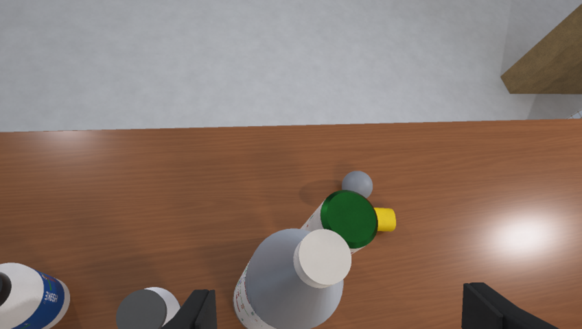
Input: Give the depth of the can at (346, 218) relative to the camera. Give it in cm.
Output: I'd estimate 28.5 centimeters.
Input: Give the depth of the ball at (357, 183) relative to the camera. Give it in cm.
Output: I'd estimate 41.8 centimeters.
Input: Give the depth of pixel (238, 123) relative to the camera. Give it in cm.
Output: I'd estimate 140.5 centimeters.
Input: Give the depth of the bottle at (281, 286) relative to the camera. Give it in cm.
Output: I'd estimate 20.5 centimeters.
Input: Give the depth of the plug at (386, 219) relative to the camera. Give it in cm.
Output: I'd estimate 42.0 centimeters.
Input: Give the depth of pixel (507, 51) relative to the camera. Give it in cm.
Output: I'd estimate 209.0 centimeters.
